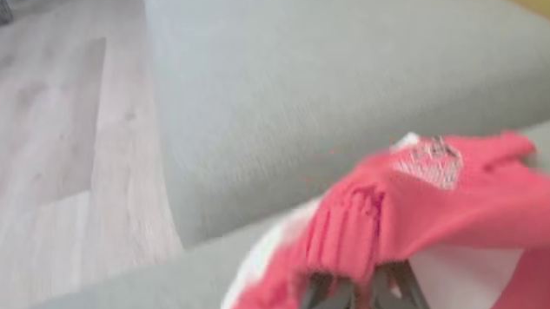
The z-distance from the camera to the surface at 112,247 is 926 millimetres.
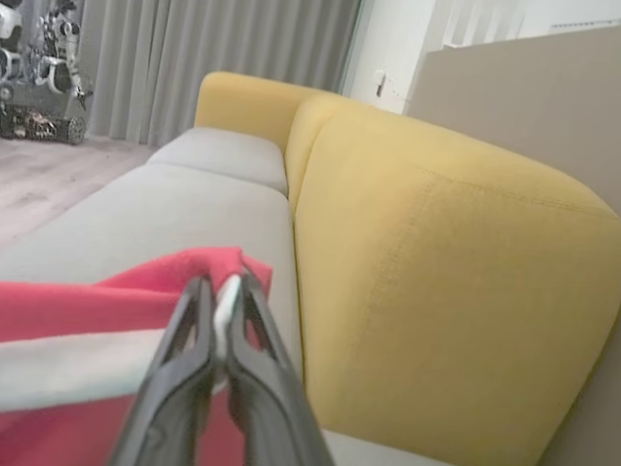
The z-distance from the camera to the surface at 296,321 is 853 millimetres.
